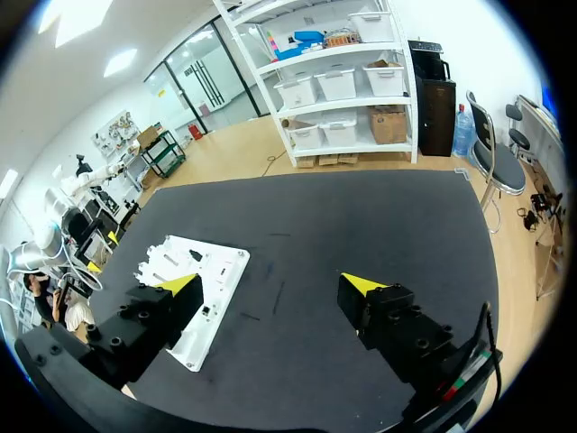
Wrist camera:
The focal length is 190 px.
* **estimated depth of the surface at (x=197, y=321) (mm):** 283
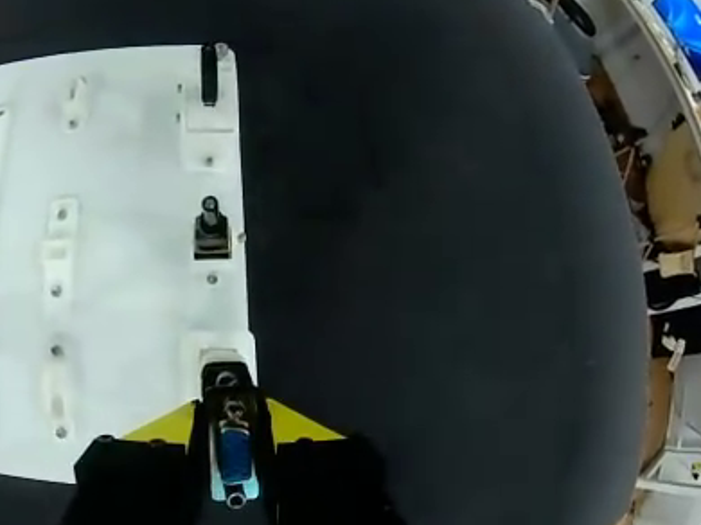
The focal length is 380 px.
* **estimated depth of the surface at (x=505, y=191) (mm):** 267
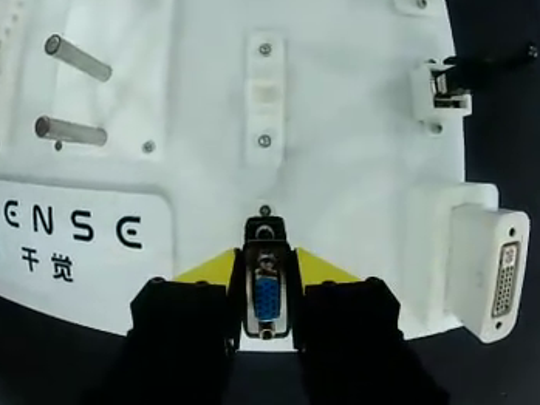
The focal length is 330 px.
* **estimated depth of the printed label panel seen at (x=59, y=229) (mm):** 143
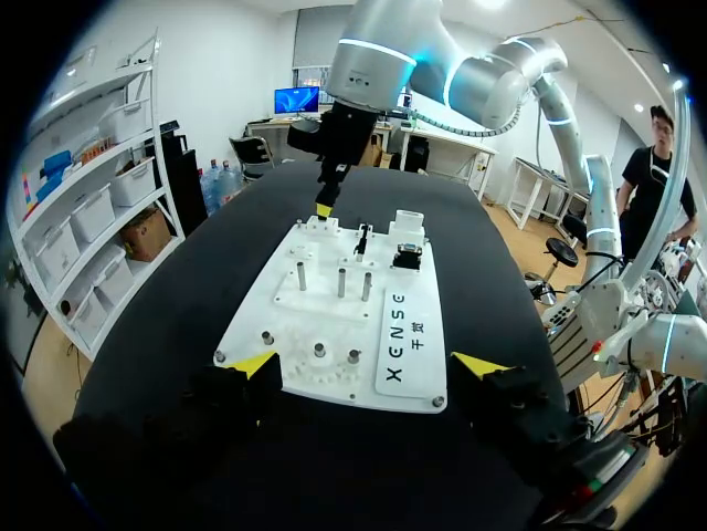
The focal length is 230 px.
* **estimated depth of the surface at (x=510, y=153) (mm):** 2533
